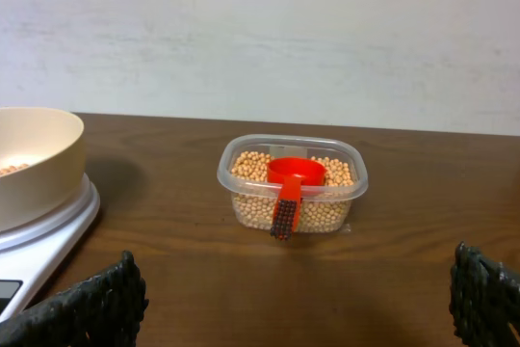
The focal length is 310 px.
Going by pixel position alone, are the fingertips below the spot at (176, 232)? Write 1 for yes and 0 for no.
1
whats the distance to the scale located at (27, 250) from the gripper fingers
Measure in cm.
30.4
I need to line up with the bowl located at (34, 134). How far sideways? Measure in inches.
11.4 to the left
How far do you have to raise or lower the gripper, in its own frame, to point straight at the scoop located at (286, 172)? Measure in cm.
7.5 down
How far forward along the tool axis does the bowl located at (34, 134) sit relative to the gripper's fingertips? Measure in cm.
26.0
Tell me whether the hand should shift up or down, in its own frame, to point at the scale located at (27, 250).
down
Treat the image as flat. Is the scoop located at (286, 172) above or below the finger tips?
above
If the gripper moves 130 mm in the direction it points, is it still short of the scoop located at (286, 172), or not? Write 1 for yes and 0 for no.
1
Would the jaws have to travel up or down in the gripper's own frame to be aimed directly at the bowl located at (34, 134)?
down
